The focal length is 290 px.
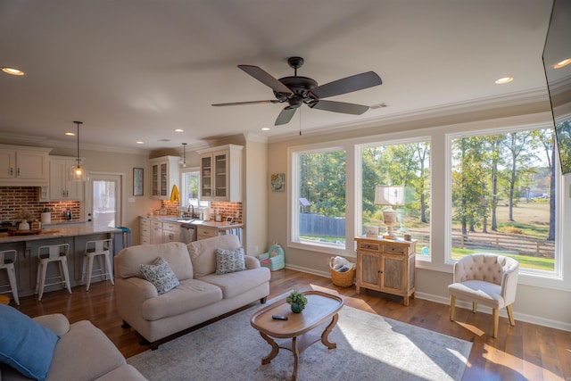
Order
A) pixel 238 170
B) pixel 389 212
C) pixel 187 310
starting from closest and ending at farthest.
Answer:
pixel 187 310 < pixel 389 212 < pixel 238 170

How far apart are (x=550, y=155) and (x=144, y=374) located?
483 cm

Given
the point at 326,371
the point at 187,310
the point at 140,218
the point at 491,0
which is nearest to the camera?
the point at 491,0

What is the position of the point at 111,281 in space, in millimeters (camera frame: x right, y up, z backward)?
(-2944, -1544, -4879)

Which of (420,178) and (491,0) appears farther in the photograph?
(420,178)

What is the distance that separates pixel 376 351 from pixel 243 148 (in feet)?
13.6

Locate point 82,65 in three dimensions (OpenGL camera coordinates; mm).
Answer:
(-1791, 1102, -2537)

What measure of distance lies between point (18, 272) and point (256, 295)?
11.6ft

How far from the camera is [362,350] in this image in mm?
2795

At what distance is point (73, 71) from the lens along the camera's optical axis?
8.76 ft

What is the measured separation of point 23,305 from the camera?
12.8 feet

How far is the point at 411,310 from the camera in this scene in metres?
3.73

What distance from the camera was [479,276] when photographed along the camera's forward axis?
3.57 metres

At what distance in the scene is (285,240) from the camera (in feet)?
18.9

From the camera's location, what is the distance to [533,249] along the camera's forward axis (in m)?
3.53

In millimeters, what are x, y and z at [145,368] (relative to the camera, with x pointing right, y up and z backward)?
(-1218, -1548, -2508)

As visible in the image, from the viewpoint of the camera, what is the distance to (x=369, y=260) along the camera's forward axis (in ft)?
14.0

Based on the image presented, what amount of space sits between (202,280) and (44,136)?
16.3 ft

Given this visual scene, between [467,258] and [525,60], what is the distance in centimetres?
228

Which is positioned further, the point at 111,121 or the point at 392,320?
the point at 111,121

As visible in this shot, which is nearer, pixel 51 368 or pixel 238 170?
pixel 51 368

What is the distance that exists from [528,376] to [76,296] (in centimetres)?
544

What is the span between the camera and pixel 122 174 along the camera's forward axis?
7324 mm
